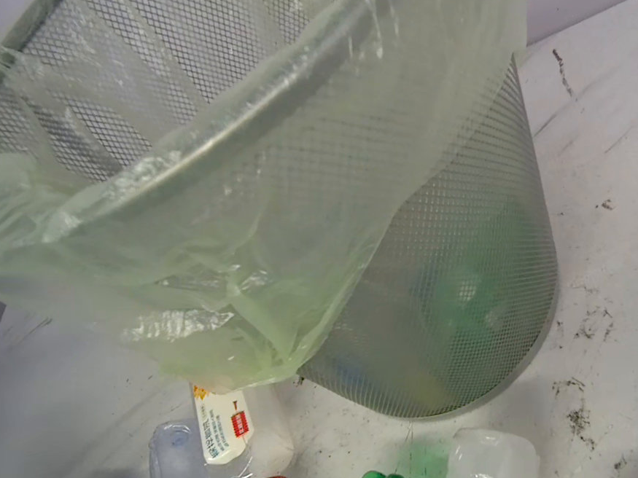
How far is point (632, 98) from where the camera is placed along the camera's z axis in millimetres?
400

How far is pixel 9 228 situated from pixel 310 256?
0.274ft

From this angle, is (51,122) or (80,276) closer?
(80,276)

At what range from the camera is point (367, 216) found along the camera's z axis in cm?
17.9

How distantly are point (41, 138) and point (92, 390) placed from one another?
0.401 metres

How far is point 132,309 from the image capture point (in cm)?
18.5

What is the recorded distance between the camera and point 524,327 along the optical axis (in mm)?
307

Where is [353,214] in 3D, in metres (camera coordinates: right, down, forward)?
(0.013, -0.007, 0.174)

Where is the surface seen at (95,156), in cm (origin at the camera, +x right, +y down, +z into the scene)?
(-12.1, -4.1, 32.5)

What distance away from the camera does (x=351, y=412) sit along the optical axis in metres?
0.404

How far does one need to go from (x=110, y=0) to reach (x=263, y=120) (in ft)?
0.808

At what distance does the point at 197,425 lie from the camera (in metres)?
0.434

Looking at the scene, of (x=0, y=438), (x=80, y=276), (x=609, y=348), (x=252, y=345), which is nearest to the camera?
(x=80, y=276)

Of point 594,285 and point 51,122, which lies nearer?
point 51,122

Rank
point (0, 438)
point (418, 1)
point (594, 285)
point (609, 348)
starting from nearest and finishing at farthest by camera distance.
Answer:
point (418, 1) < point (609, 348) < point (594, 285) < point (0, 438)

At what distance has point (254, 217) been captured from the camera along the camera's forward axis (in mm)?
157

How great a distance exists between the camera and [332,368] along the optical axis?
26.5 cm

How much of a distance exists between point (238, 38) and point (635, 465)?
0.376 metres

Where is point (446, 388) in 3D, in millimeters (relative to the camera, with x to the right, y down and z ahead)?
(84, 92, 307)

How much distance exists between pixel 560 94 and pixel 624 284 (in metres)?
0.207

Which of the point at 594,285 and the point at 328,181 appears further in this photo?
the point at 594,285

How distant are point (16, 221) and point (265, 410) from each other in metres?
0.279

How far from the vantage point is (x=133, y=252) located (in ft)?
0.520
